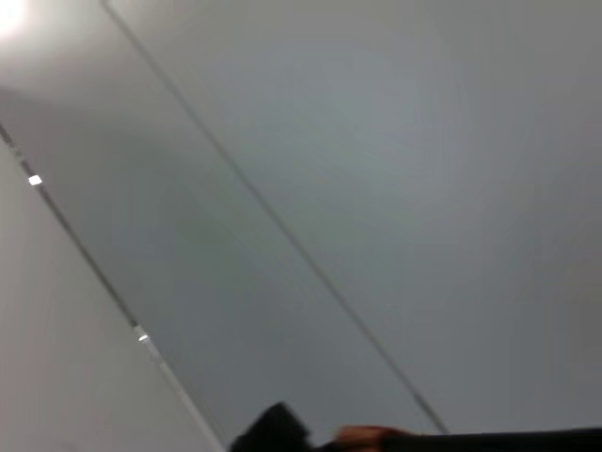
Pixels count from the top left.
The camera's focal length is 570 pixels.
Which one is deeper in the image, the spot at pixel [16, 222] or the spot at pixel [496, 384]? The spot at pixel [16, 222] is farther.
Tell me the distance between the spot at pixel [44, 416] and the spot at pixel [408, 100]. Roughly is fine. Around 64 cm.
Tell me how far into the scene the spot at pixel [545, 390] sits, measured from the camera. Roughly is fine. Around 48 cm.
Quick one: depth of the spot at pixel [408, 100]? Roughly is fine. Maybe 46 cm.
